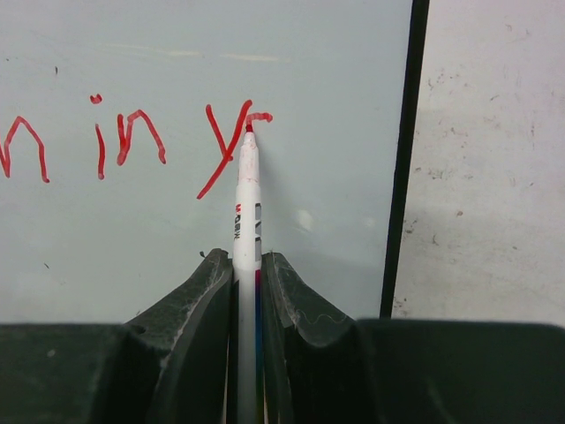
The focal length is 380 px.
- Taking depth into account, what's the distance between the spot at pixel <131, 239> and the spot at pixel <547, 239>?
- 28cm
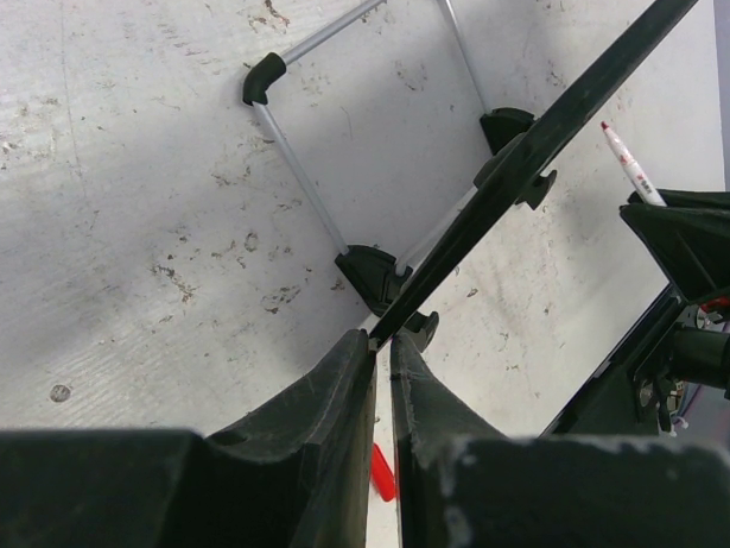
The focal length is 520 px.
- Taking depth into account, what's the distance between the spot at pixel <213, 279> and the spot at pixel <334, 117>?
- 10cm
